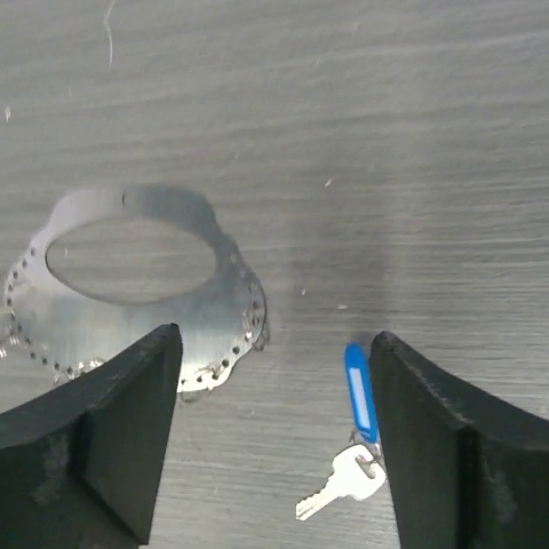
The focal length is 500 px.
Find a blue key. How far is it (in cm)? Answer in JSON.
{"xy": [355, 359], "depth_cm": 25.1}
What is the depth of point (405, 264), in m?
0.247
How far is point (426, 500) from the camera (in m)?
0.093
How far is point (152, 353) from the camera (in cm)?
12.0
